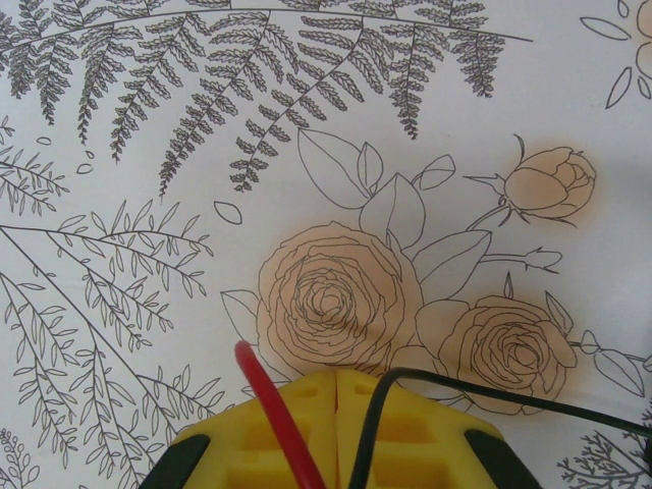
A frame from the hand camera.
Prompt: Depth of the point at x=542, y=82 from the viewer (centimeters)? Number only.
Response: 9.1

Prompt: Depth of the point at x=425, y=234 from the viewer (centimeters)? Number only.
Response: 9.4

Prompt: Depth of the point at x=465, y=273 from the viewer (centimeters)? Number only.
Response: 9.1

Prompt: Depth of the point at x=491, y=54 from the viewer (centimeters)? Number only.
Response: 9.4

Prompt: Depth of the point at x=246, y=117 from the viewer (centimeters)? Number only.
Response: 10.4

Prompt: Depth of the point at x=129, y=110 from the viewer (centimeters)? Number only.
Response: 11.1

